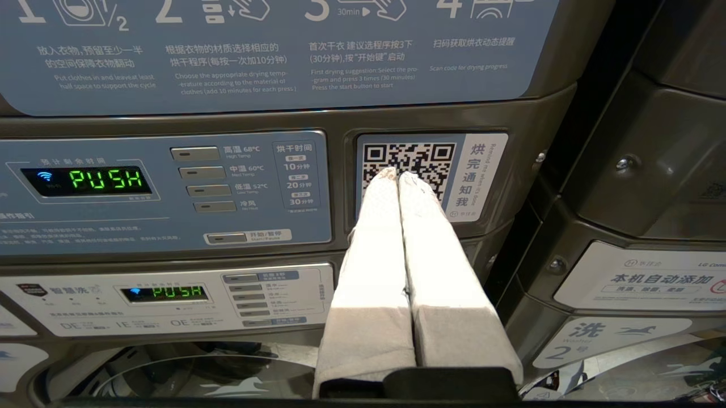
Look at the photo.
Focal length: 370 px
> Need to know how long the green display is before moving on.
The actual length of the green display is close to 0.070 m.
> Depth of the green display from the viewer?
The estimated depth of the green display from the camera is 0.233 m.
